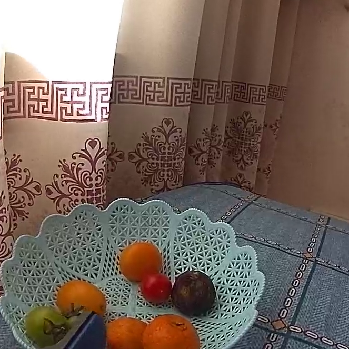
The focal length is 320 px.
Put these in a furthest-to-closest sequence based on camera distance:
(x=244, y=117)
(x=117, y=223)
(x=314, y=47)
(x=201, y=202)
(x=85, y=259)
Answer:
(x=314, y=47) → (x=244, y=117) → (x=201, y=202) → (x=117, y=223) → (x=85, y=259)

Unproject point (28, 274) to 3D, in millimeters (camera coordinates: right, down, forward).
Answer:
(-132, 81, 256)

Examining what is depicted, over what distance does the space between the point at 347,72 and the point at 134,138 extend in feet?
2.534

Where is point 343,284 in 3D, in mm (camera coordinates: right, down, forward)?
(184, 120, 306)

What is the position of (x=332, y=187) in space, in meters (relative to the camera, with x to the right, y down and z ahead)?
(0.546, 0.036, 1.031)

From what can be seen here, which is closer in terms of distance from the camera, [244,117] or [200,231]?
[200,231]

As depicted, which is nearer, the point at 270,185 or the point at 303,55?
the point at 303,55

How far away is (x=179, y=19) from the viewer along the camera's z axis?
500mm

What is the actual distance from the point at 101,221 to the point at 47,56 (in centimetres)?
21.3

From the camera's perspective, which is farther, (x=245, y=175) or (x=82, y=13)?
(x=245, y=175)

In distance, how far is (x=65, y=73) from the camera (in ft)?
1.194

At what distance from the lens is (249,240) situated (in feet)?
1.261

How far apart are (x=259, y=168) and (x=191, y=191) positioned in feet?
2.111

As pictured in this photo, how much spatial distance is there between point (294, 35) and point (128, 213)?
94.3 centimetres

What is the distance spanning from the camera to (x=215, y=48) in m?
0.584

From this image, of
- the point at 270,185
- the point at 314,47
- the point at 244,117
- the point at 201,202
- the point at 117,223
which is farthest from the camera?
the point at 270,185

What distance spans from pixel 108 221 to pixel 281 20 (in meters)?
0.915

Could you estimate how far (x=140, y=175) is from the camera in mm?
586

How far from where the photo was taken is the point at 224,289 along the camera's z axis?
0.888 ft

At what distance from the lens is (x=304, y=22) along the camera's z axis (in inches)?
37.91

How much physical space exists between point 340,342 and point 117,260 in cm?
23.3

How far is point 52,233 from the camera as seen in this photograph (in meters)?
0.300

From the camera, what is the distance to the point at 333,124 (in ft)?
3.242
